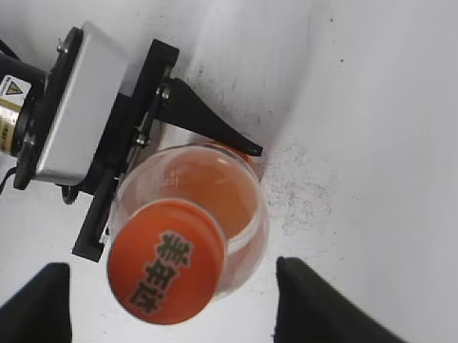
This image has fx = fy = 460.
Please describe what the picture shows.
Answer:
The picture shows a clear, orange-tinted container with an orange-red round top bearing raised characters, beside a black and grey gripper mechanism, against a pale surface.
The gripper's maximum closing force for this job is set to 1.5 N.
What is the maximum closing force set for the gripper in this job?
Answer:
1.5 N
What's the camera's distance to the cap at <164, 260>?
Answer:
Somewhere near 11.4 cm.
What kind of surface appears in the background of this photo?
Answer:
The background is a plain, light grey or whitish surface with faint marks on it.
Across and up/down, how far is the cap at <164, 260> from where the TCP is pointing?
Answer:
Go 0.2 cm to the left and 1.3 cm up.
